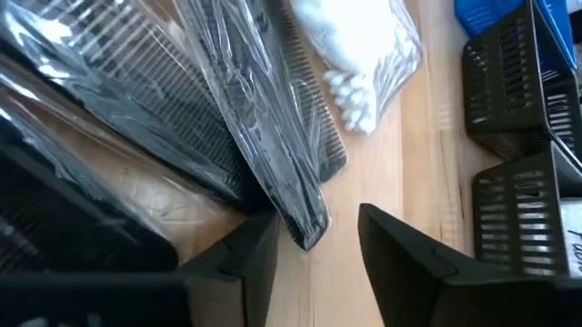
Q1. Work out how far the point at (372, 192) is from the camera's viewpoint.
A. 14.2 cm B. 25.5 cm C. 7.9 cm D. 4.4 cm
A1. A

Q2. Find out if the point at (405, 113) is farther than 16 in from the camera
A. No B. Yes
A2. A

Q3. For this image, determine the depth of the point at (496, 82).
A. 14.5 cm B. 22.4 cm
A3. B

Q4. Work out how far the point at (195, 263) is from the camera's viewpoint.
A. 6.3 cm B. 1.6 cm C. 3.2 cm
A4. A

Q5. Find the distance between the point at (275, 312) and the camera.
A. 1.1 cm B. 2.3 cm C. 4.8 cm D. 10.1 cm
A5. D

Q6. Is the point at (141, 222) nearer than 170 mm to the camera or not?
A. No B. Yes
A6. B

